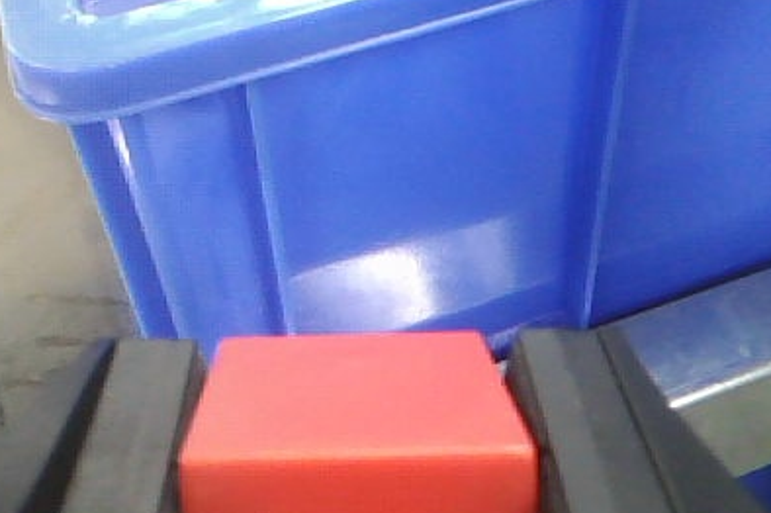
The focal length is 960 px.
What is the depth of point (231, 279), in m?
0.264
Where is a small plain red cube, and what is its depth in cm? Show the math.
Location: (361, 466)
Edges: (182, 500), (535, 500)
Size in pixels = 535 - 182 = 353 px
Real size ≈ 3.2 cm
Depth = focal length × real size / size in pixels = 960 × 3.2 / 353 = 8.7 cm
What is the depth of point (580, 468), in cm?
8.6
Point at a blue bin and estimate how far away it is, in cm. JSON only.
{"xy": [494, 30], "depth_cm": 24.1}
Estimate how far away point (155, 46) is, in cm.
19.9
